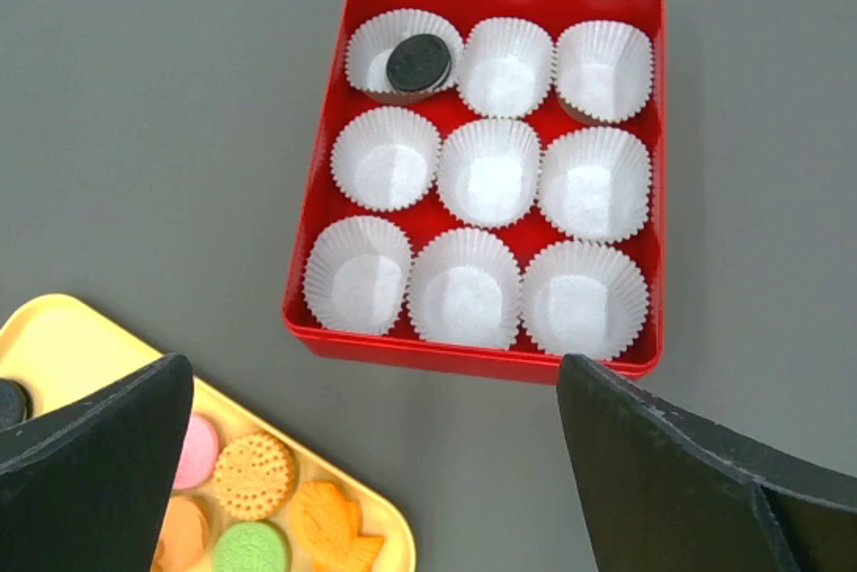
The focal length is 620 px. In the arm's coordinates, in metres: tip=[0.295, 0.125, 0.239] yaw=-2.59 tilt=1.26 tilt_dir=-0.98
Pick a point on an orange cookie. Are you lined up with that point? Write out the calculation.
Orange cookie: at (254, 474)
Where the gripper would land if lowered vertically: (426, 462)
Gap right in the image ≈ -0.098 m
Gap up in the image ≈ -0.007 m
Image right, in the arm's axes = (cos(yaw), sin(yaw)) = (cos(-2.59), sin(-2.59)) = (-0.852, -0.524)
Image up, in the arm's axes = (-sin(yaw), cos(yaw)) = (0.524, -0.852)
Move = gap right * image right + gap up * image up = -0.098 * (-0.852, -0.524) + (-0.007) * (0.524, -0.852) = (0.080, 0.057) m
Goal = tip + move = (0.295, 0.125) + (0.080, 0.057) = (0.375, 0.182) m
Distance to move = sqrt(0.080^2 + 0.057^2) = 0.098 m
Lined up (within 0.02 m)? 0.098 >= 0.02, so no
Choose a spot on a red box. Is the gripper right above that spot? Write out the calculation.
Red box: at (556, 0)
Where the gripper would land if lowered vertically: (426, 462)
Gap right in the image ≈ 0.098 m
Gap up in the image ≈ 0.292 m
Image right, in the arm's axes = (cos(yaw), sin(yaw)) = (cos(-2.59), sin(-2.59)) = (-0.852, -0.524)
Image up, in the arm's axes = (-sin(yaw), cos(yaw)) = (0.524, -0.852)
Move = gap right * image right + gap up * image up = 0.098 * (-0.852, -0.524) + 0.292 * (0.524, -0.852) = (0.070, -0.300) m
Goal = tip + move = (0.295, 0.125) + (0.070, -0.300) = (0.365, -0.175) m
Distance to move = sqrt(0.070^2 + (-0.300)^2) = 0.308 m
Lined up (within 0.02 m)? 0.308 >= 0.02, so no
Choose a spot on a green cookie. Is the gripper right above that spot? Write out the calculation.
Green cookie: at (251, 560)
Where the gripper would land if lowered vertically: (426, 462)
Gap right in the image ≈ -0.099 m
Gap up in the image ≈ -0.052 m
Image right, in the arm's axes = (cos(yaw), sin(yaw)) = (cos(-2.59), sin(-2.59)) = (-0.852, -0.524)
Image up, in the arm's axes = (-sin(yaw), cos(yaw)) = (0.524, -0.852)
Move = gap right * image right + gap up * image up = -0.099 * (-0.852, -0.524) + (-0.052) * (0.524, -0.852) = (0.057, 0.096) m
Goal = tip + move = (0.295, 0.125) + (0.057, 0.096) = (0.352, 0.221) m
Distance to move = sqrt(0.057^2 + 0.096^2) = 0.112 m
Lined up (within 0.02 m)? 0.112 >= 0.02, so no
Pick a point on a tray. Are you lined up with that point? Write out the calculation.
Tray: at (60, 348)
Where the gripper would land if lowered vertically: (426, 462)
Gap right in the image ≈ -0.240 m
Gap up in the image ≈ 0.075 m
Image right, in the arm's axes = (cos(yaw), sin(yaw)) = (cos(-2.59), sin(-2.59)) = (-0.852, -0.524)
Image up, in the arm's axes = (-sin(yaw), cos(yaw)) = (0.524, -0.852)
Move = gap right * image right + gap up * image up = -0.240 * (-0.852, -0.524) + 0.075 * (0.524, -0.852) = (0.244, 0.062) m
Goal = tip + move = (0.295, 0.125) + (0.244, 0.062) = (0.539, 0.187) m
Distance to move = sqrt(0.244^2 + 0.062^2) = 0.252 m
Lined up (within 0.02 m)? 0.252 >= 0.02, so no
